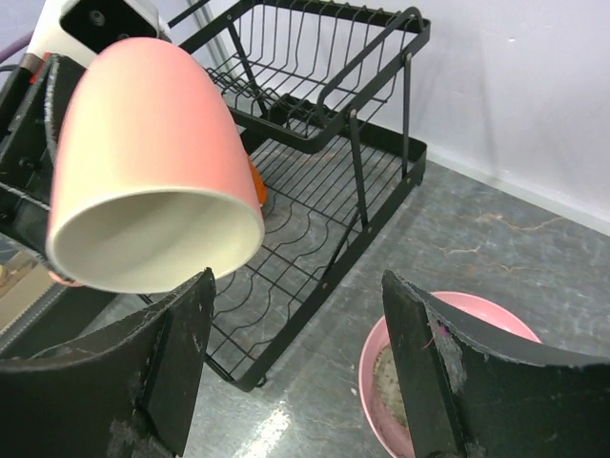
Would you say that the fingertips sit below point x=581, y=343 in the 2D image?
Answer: No.
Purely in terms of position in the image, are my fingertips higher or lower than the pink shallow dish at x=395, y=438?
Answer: Higher.
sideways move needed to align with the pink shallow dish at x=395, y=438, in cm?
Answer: 9.5 cm to the right.
